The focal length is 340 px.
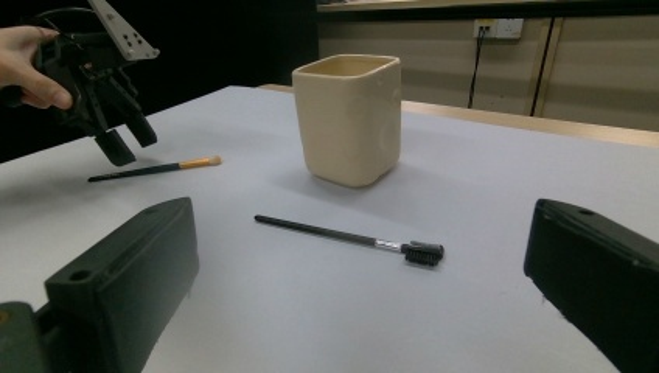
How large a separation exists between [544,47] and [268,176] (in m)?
1.32

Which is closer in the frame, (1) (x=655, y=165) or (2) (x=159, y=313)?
(2) (x=159, y=313)

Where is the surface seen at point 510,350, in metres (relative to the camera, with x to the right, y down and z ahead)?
(0.097, 0.089, 0.180)

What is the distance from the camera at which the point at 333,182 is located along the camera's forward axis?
34.8 centimetres

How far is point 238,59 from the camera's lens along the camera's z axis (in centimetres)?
113.0

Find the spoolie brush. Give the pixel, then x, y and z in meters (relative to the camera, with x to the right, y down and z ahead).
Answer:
(350, 237), at (0.017, 0.041, 0.268)

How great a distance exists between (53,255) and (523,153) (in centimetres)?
46.3

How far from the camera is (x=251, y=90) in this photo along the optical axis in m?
0.69

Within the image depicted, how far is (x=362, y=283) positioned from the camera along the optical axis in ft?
0.76

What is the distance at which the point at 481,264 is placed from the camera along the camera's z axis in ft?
0.76

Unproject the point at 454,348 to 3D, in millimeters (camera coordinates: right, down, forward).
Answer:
(69, 89, 184)

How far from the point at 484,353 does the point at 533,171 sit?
21.4 cm

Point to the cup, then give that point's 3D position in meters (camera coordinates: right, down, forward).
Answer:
[350, 117], at (0.018, -0.058, 0.286)

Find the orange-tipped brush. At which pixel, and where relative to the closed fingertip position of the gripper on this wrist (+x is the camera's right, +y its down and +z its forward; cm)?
(156,168), offset (-21.9, -2.7, 29.7)

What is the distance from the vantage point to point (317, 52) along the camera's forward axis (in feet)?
4.84

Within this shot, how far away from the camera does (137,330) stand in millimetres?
61

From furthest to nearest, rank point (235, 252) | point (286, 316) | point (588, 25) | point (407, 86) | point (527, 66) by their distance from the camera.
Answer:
point (407, 86)
point (527, 66)
point (588, 25)
point (235, 252)
point (286, 316)

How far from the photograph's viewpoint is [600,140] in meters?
0.37

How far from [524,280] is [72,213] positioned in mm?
418

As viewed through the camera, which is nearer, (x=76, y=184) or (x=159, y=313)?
(x=159, y=313)
